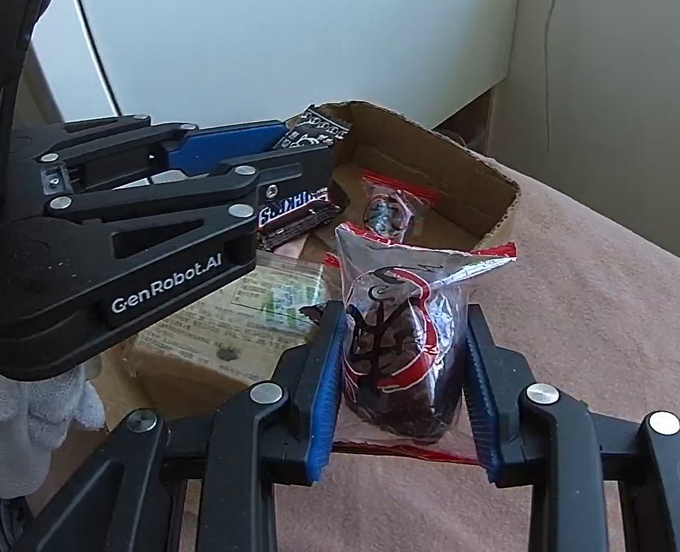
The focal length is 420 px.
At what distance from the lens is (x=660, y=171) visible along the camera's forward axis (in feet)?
1.648

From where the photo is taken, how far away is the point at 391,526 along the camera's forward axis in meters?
0.181

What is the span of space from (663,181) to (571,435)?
673 mm

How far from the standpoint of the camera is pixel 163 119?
11.34 inches

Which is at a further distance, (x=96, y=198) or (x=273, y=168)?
(x=273, y=168)

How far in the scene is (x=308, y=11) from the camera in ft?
1.032

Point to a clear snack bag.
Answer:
(403, 317)

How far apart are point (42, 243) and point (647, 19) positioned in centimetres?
67.2

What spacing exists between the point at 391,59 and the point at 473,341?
423 millimetres

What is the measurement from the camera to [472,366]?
0.304ft

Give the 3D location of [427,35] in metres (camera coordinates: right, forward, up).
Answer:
(0.102, 0.441, 0.294)

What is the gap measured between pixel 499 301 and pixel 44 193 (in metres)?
0.246

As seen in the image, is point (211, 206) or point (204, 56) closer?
point (211, 206)

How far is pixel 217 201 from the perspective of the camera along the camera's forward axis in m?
0.118

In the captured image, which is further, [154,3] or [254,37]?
[254,37]

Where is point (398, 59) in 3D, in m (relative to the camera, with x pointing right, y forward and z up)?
(0.063, 0.433, 0.251)

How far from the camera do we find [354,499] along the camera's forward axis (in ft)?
0.630

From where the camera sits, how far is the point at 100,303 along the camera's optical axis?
0.082 meters
